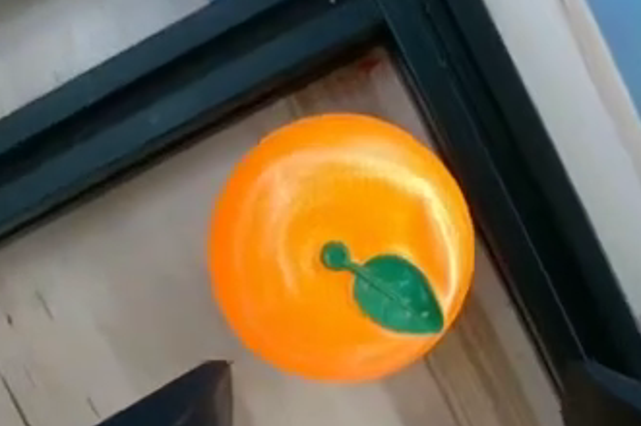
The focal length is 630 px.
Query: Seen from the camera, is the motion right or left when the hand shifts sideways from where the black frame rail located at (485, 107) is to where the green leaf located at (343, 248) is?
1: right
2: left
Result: 2
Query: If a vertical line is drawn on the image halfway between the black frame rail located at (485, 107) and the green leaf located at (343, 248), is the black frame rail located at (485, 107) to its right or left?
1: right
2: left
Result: 1
